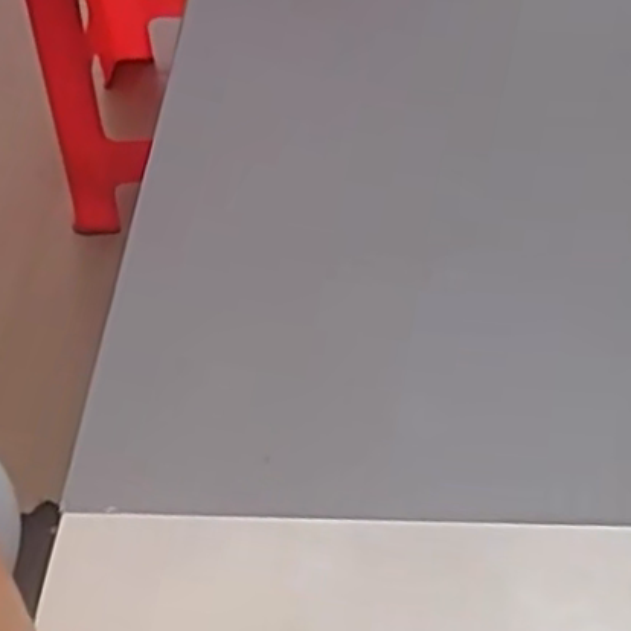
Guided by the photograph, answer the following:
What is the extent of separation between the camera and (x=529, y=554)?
20.0 centimetres

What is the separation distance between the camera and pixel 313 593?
7.93 inches

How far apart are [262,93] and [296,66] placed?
37 mm

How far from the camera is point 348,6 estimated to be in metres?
0.520

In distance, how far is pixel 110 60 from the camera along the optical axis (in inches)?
59.34

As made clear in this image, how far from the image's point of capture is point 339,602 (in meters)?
0.200

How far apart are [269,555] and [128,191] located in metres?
1.045

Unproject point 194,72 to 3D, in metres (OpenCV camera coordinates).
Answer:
(-0.082, -0.166, 0.626)

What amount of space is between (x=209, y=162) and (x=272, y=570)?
0.488m

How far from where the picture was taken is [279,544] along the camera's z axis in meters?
0.207

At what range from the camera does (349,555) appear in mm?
204

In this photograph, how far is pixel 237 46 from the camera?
0.592m

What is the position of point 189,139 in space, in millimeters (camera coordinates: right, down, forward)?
(-89, -125, 658)

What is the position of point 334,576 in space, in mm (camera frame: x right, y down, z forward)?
(4, 53, 202)

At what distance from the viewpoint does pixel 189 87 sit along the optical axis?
63.2cm
